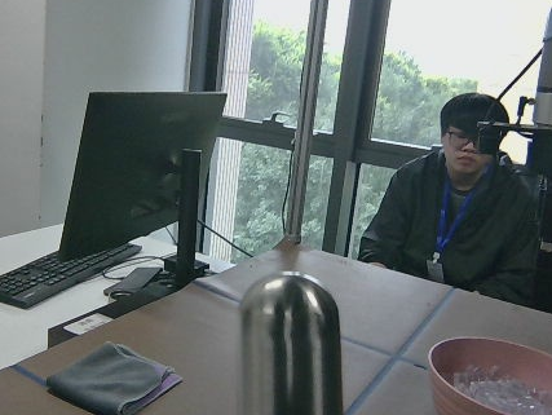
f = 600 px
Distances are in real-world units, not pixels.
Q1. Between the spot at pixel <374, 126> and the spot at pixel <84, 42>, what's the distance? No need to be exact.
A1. 1.3 m

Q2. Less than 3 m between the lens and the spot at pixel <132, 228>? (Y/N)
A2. Y

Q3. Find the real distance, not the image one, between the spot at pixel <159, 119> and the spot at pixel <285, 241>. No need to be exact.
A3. 0.4 m

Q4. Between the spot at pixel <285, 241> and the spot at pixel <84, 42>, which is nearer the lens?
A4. the spot at pixel <285, 241>

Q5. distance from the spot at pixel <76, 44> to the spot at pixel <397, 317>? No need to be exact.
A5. 1.8 m

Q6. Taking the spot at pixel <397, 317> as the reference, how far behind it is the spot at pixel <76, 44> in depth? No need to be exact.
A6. 1.3 m

